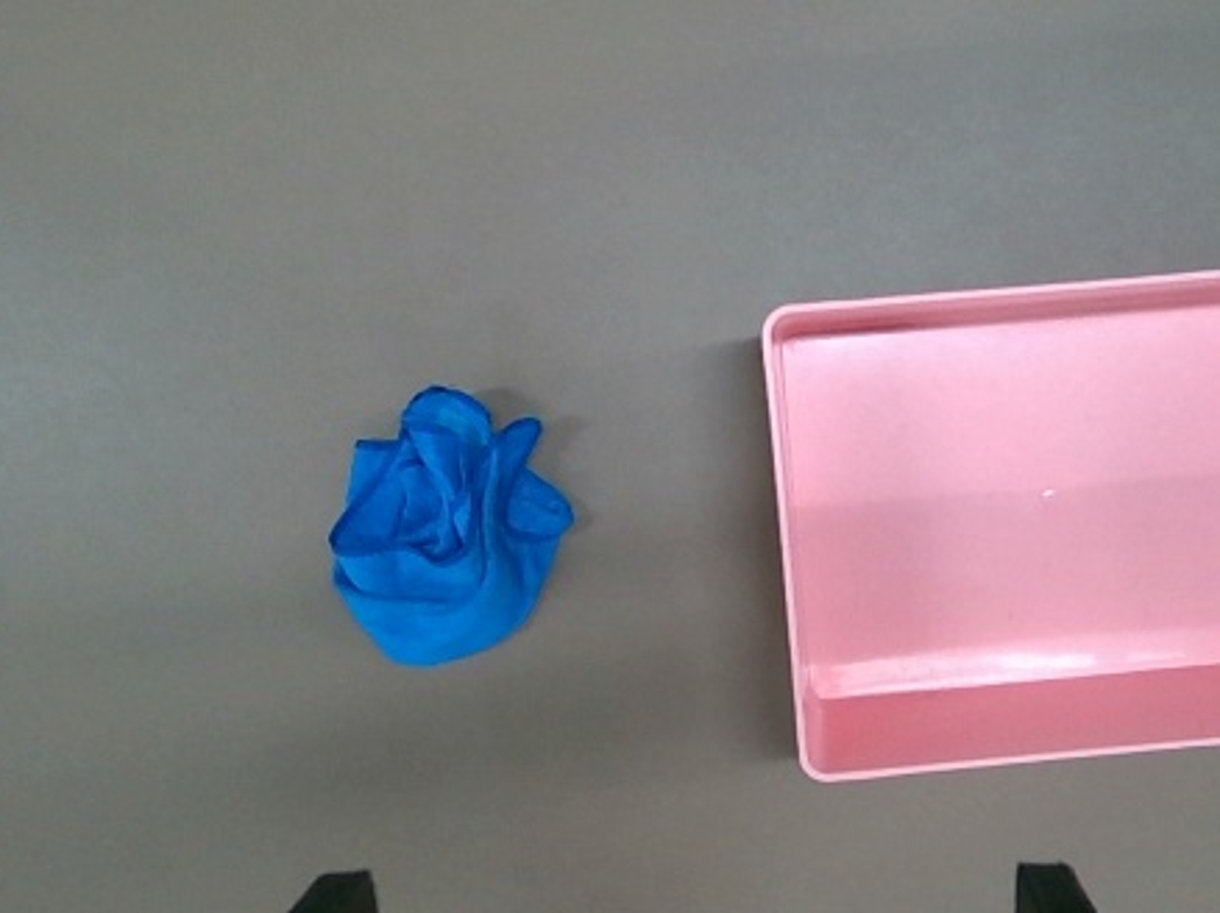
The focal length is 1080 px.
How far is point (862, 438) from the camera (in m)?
0.621
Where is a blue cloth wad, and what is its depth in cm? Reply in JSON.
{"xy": [444, 527], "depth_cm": 59.6}
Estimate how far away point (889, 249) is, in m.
0.606
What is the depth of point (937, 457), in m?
0.622
